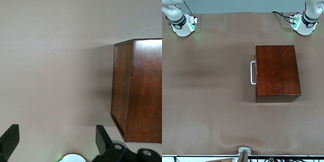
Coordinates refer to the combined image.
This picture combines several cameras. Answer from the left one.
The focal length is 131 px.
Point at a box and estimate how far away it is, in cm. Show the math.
Pixel: (145, 91)
Edges: (141, 39), (141, 142)
Size in pixels = 142 - 39 = 103 px
True size ≈ 33.8 cm
Depth = focal length × true size / size in pixels = 131 × 33.8 / 103 = 43.0 cm
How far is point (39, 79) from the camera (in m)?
0.648
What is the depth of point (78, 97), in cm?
64.9
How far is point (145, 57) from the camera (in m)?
0.384
